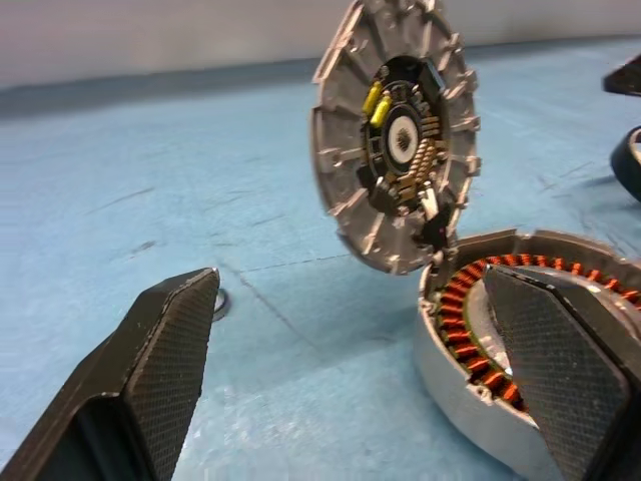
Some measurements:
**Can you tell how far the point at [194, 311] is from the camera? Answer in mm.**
87

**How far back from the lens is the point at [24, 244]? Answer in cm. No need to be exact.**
23

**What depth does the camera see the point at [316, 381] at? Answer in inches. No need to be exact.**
6

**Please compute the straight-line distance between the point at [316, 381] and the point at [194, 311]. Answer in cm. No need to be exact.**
7

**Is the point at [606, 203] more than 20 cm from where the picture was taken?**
yes

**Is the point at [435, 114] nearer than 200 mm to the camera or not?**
yes

